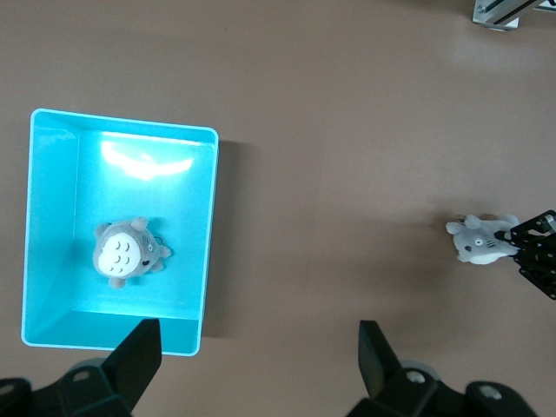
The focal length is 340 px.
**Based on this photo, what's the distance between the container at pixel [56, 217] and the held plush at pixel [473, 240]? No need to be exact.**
641 millimetres

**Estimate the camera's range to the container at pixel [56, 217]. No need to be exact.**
500 millimetres

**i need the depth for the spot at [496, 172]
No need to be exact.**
592 millimetres

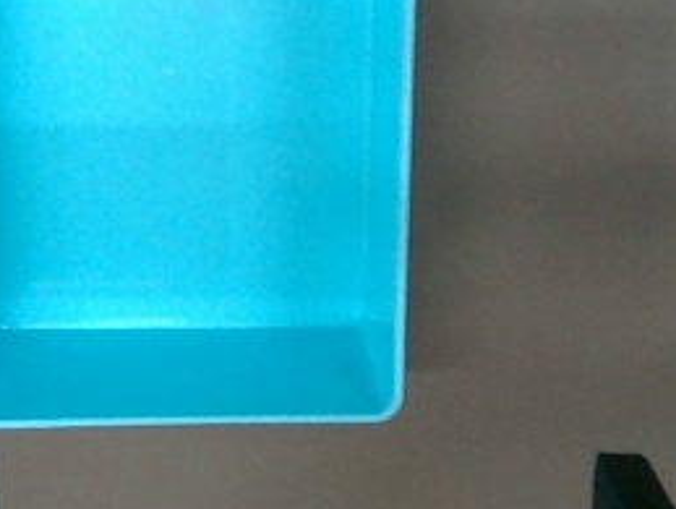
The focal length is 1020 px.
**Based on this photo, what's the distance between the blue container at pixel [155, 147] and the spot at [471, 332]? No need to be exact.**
218 millimetres

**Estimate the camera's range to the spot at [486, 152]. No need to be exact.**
585 millimetres

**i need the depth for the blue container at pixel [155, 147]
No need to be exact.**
574 millimetres

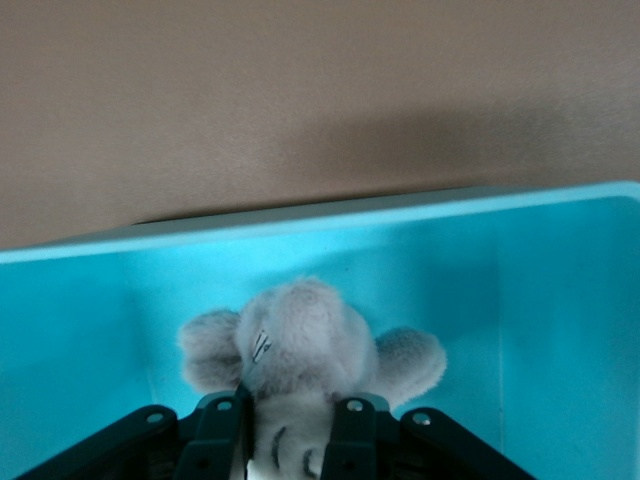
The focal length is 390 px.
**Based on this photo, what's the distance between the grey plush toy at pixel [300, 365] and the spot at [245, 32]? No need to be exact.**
168 millimetres

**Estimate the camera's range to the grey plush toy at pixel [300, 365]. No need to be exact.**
133 millimetres

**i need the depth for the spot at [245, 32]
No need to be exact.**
199 millimetres

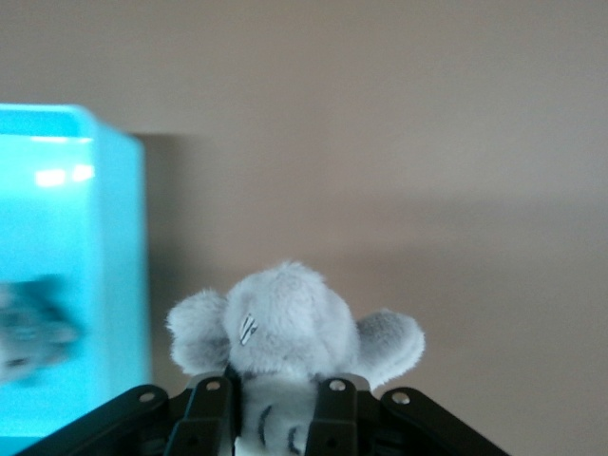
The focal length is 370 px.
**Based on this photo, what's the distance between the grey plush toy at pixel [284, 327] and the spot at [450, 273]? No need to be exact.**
272 millimetres

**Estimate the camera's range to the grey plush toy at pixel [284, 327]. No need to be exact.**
137 millimetres

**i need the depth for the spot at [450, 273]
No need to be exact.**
364 millimetres

